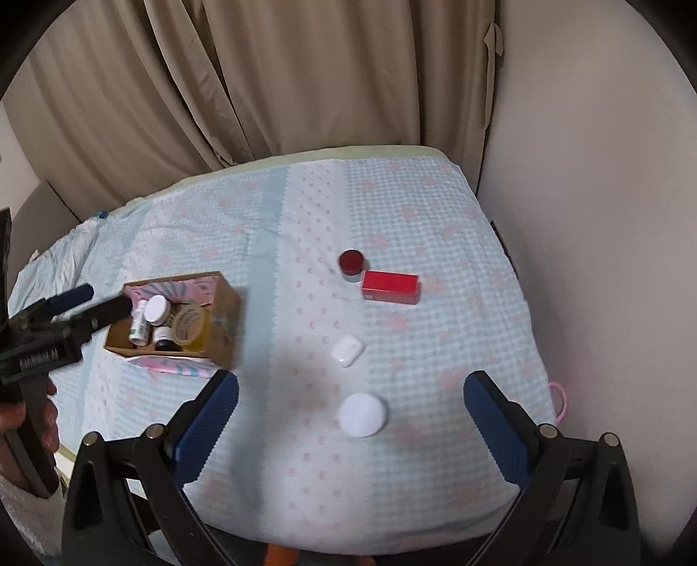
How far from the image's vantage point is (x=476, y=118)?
67.0cm

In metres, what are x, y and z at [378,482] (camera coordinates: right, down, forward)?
(0.045, 0.282, 0.330)

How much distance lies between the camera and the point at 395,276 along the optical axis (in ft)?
1.566

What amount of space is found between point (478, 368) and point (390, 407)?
16.6cm

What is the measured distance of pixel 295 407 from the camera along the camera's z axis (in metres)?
0.408

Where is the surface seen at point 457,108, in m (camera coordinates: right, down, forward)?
(0.373, -0.640, 0.702)

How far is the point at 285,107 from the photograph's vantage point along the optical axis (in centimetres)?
69.0

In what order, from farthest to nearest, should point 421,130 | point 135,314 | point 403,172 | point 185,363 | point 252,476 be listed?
point 421,130 > point 403,172 > point 135,314 > point 185,363 > point 252,476

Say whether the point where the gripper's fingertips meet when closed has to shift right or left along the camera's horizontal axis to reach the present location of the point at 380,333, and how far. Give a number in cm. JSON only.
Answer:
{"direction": "right", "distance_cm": 5.4}

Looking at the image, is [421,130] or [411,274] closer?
[411,274]

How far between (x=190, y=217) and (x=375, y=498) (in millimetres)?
844

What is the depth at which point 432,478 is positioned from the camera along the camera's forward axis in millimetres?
322

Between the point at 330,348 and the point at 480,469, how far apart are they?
0.331 m

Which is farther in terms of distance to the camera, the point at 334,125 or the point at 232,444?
the point at 334,125

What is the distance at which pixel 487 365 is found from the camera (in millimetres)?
408

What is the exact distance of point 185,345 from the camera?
45.5 cm

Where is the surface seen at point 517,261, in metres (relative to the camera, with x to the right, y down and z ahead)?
(0.524, -0.103, 0.711)

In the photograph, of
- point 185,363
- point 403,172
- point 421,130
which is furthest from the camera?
point 421,130

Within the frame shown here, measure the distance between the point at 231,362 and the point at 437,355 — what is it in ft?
1.220

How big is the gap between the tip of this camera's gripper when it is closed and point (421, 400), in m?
0.317

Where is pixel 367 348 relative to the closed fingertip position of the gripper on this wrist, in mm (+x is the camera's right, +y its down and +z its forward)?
(30, 57, 324)

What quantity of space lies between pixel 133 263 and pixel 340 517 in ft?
2.792

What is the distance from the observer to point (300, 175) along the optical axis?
28.68 inches

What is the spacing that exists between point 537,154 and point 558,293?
36.8cm

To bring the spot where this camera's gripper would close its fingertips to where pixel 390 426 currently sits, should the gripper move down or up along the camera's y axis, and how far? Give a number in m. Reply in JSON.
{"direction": "down", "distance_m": 0.168}

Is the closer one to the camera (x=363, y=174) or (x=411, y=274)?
(x=411, y=274)

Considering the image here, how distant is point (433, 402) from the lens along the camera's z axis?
0.389 meters
